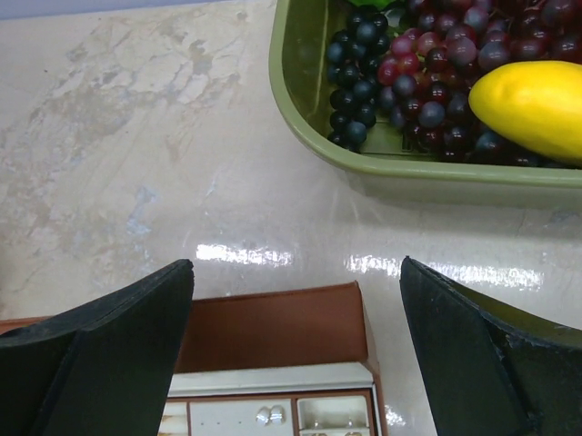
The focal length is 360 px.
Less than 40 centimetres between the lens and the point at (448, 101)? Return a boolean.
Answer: true
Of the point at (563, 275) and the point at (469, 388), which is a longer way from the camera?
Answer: point at (563, 275)
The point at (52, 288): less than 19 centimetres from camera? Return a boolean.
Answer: false
